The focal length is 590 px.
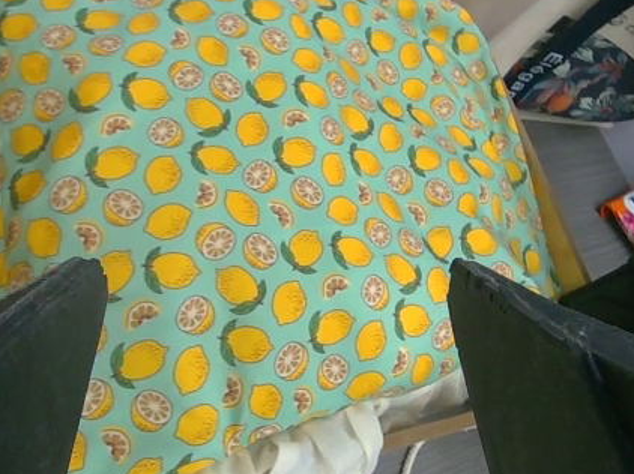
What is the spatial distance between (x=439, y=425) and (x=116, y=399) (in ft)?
0.740

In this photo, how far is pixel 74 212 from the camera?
1.010 ft

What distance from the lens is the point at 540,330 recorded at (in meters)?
0.098

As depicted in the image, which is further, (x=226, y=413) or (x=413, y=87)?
(x=413, y=87)

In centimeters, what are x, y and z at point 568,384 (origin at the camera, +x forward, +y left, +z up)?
(9.0, -3.7, -2.2)

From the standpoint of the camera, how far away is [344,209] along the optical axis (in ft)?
1.195

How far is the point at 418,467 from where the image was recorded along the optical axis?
49.9cm

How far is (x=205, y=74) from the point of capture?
35.7 centimetres

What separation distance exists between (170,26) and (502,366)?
31.9cm

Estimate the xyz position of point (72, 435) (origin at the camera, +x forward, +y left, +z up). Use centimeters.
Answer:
(12.6, 5.2, -4.2)

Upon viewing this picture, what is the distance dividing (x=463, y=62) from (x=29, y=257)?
40.0 cm

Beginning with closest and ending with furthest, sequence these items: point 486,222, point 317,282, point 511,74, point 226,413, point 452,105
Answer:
point 226,413 < point 317,282 < point 486,222 < point 452,105 < point 511,74

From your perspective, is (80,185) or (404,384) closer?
(80,185)

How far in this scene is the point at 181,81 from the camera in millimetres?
348

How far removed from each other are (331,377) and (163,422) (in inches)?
3.79

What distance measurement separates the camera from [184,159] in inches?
13.13

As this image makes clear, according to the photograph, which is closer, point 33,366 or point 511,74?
point 33,366

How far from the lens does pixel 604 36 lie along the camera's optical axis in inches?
24.38

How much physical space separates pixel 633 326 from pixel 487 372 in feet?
1.311

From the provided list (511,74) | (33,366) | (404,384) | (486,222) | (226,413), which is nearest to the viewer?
(33,366)

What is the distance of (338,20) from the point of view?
17.05 inches

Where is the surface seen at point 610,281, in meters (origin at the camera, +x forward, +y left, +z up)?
(0.476, -0.231, -0.034)

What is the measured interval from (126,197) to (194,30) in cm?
12.3
